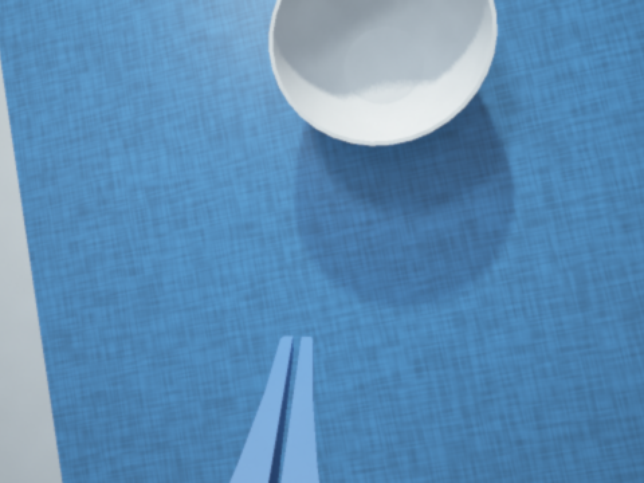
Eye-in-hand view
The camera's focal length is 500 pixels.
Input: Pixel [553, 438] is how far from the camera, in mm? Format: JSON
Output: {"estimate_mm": 378}
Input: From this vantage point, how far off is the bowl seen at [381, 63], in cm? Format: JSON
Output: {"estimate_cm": 41.7}
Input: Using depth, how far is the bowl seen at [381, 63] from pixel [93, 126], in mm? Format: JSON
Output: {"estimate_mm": 268}
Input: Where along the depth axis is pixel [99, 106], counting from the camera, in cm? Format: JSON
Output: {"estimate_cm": 46.6}
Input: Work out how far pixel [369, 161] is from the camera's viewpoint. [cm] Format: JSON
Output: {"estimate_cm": 41.8}
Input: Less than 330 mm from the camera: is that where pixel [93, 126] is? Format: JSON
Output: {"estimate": false}
